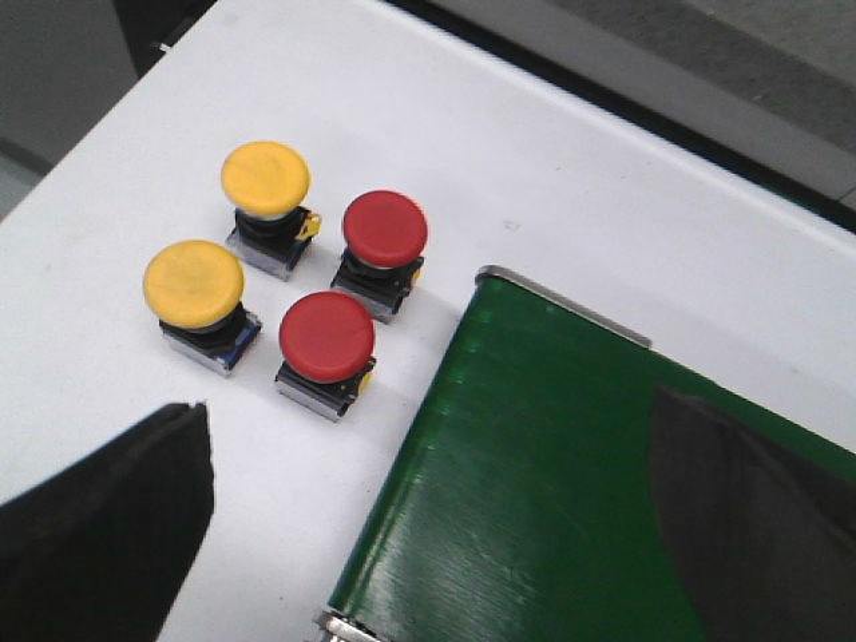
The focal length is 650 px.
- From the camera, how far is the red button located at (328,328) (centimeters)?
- Approximately 26.1cm.
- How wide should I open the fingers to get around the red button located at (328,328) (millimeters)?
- Approximately 37mm.
